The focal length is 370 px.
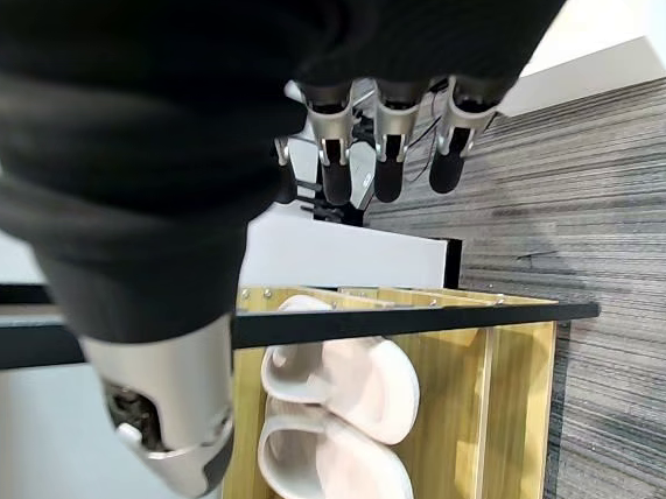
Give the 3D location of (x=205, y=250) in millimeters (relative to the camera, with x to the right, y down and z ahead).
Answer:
(-20, 0, 57)

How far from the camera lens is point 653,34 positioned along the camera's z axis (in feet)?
1.559

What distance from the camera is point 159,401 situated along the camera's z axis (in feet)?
0.192

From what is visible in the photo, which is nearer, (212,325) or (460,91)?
(212,325)

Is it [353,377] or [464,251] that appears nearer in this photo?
[353,377]

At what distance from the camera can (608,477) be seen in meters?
0.543

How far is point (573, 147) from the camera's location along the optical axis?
62.9 centimetres

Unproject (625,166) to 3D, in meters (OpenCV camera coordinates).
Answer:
(0.434, -0.123, 0.569)

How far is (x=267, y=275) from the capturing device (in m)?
0.519

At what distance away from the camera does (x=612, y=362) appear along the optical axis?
55.7 cm

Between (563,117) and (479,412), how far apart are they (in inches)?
20.12

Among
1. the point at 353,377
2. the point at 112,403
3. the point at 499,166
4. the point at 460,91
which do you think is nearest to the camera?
the point at 112,403

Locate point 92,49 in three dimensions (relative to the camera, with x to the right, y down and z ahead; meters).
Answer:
(-0.027, -0.023, 0.041)

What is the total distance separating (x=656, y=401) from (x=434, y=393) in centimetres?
32.5

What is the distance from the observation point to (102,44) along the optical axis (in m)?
0.042

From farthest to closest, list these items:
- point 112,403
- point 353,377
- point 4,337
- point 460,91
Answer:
point 353,377, point 4,337, point 460,91, point 112,403

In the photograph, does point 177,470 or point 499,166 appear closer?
point 177,470

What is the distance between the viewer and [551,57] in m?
0.538

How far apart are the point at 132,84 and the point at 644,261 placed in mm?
686

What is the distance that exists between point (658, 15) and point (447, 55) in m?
0.624

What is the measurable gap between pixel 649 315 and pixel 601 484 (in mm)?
267

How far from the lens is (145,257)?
5.1 cm

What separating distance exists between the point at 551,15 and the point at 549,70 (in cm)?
58.9
